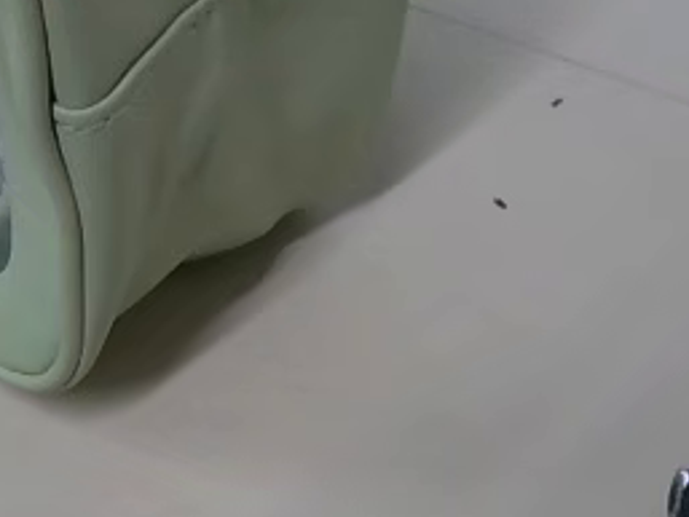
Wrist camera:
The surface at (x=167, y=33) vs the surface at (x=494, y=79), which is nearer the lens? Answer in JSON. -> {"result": "surface at (x=167, y=33)"}
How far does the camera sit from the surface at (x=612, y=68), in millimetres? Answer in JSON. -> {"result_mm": 293}
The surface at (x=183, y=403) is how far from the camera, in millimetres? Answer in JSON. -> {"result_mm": 206}
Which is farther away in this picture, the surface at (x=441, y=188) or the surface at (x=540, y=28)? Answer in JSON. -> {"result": "surface at (x=540, y=28)"}
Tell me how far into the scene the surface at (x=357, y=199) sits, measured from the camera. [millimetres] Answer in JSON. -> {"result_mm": 254}
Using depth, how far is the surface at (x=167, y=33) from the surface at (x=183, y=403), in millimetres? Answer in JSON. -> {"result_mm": 73}
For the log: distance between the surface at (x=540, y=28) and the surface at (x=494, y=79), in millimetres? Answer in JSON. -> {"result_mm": 27}
